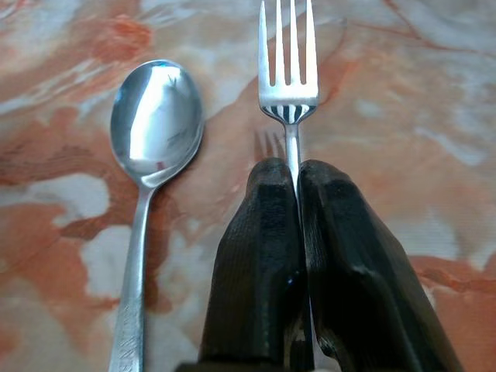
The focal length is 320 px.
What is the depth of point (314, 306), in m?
0.073
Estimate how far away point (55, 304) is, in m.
0.110
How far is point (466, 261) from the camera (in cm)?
11.6
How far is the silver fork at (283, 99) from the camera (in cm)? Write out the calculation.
True size: about 2.6 cm
Endpoints: (259, 99), (318, 99)
Apparent size = 318 - 259 = 59 px
Distance from the camera = focal length * true size / apparent size = 320 * 2.6 / 59 = 14.1 cm
